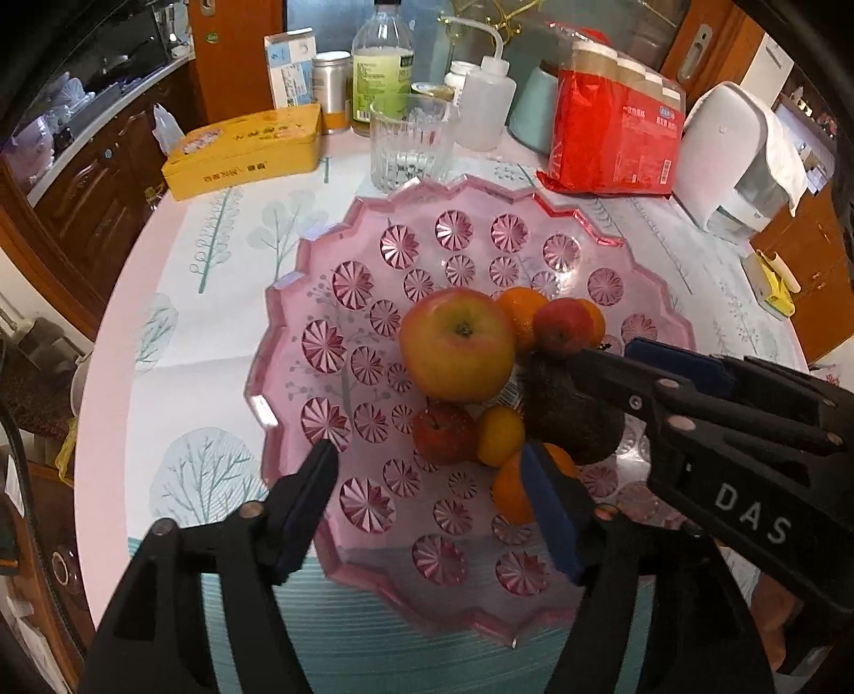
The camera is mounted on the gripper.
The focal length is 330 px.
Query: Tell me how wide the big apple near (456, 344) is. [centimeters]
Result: Maybe 6.2 centimeters.
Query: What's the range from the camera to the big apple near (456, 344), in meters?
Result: Approximately 0.161 meters.
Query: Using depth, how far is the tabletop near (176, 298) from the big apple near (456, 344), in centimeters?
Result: Roughly 23.6 centimeters in a straight line.
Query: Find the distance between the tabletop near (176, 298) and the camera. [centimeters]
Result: It's roughly 21.6 centimeters from the lens.
